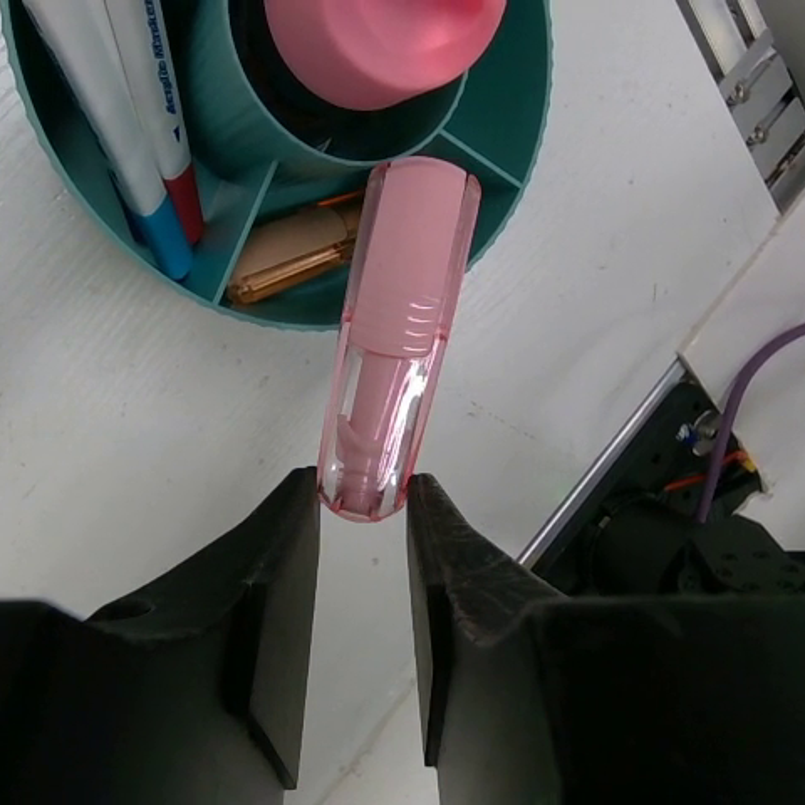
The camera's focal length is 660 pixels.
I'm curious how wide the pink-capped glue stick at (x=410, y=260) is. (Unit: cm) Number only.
2

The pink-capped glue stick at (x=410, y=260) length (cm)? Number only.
8

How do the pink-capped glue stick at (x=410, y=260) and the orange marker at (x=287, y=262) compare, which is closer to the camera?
pink-capped glue stick

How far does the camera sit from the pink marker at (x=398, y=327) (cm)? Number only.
14

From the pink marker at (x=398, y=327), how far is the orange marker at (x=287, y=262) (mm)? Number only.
99

